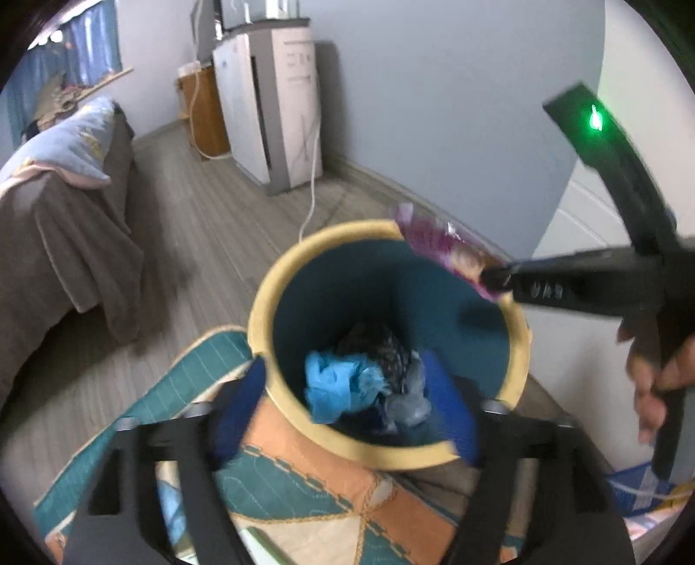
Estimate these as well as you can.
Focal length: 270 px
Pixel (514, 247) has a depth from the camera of 20.6 inches.
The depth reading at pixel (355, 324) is 15.7 inches.
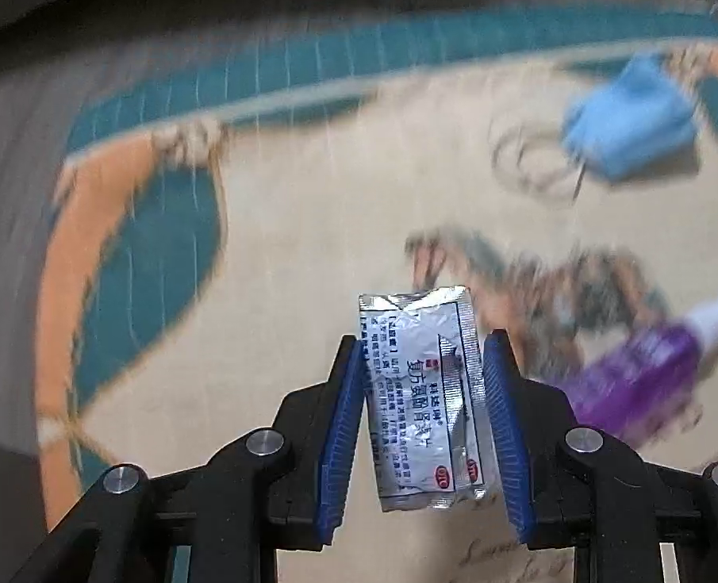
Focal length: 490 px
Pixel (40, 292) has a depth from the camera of 9.3 inches.
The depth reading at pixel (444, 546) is 6.9 inches.
